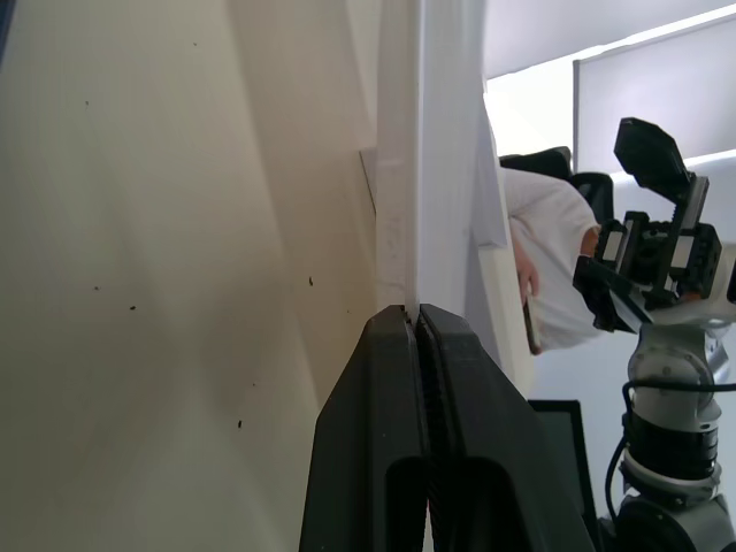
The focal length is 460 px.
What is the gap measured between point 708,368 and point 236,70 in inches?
12.97

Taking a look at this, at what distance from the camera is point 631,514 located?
12.98 inches

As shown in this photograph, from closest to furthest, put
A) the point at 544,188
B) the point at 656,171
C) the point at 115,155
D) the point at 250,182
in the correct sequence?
the point at 115,155, the point at 250,182, the point at 656,171, the point at 544,188

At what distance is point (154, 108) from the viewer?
0.423 ft

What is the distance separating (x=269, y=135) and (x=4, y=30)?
10.0cm

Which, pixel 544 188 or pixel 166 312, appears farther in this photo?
pixel 544 188

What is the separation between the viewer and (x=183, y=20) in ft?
0.488

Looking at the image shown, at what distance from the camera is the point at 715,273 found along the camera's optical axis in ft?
0.795

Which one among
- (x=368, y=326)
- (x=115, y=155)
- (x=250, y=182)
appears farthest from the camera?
(x=250, y=182)

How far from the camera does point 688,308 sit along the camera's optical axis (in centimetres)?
24.7

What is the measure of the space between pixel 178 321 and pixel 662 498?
36.0 centimetres

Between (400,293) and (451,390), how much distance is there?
0.029 metres

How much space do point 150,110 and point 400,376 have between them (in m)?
0.109

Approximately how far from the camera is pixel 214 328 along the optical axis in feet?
0.448

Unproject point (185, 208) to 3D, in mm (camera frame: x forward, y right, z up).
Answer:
(135, -54, 21)

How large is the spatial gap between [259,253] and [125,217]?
2.19 inches

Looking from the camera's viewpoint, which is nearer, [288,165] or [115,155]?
[115,155]

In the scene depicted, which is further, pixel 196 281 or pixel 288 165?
pixel 288 165

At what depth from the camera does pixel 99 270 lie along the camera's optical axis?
10.6 centimetres

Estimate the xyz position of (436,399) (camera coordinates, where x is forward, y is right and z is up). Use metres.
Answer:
(0.069, 0.010, -0.018)

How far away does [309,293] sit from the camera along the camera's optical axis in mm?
190

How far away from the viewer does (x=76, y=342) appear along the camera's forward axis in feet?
0.324

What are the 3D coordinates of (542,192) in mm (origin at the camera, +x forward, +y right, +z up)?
(1003, 389, 192)
